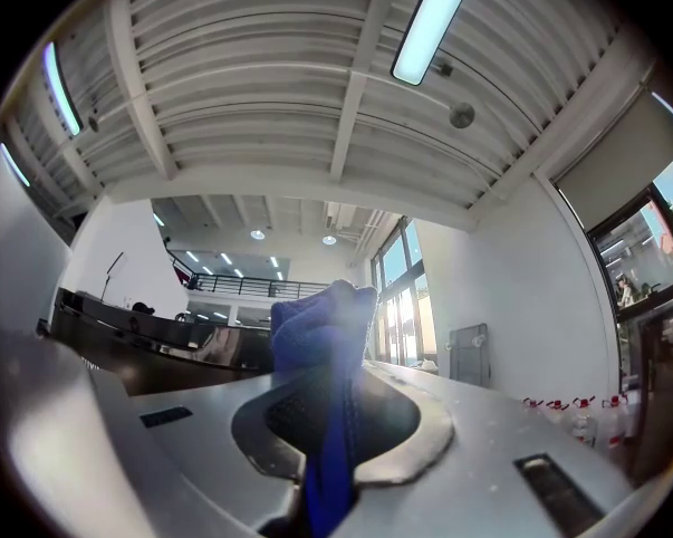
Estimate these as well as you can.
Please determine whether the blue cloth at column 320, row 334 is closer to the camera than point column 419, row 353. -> yes
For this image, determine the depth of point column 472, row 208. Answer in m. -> 1.900 metres
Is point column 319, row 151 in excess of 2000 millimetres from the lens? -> no
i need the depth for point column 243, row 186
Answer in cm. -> 153.0 centimetres
